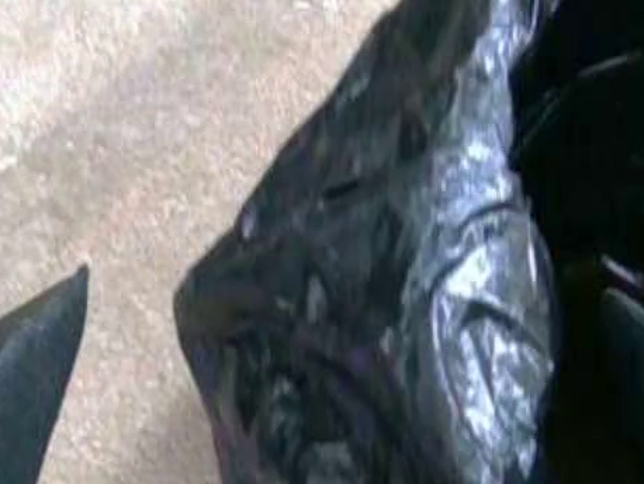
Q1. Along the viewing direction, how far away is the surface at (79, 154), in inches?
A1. About 15.0 inches

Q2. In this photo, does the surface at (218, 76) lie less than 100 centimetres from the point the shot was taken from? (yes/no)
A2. Yes

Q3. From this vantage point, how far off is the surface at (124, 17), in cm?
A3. About 42.0 centimetres

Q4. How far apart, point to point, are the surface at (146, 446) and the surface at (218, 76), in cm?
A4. About 17.8 centimetres

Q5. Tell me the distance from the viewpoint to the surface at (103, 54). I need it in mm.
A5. About 407 millimetres

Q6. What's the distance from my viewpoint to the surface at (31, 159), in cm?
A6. About 36.9 centimetres

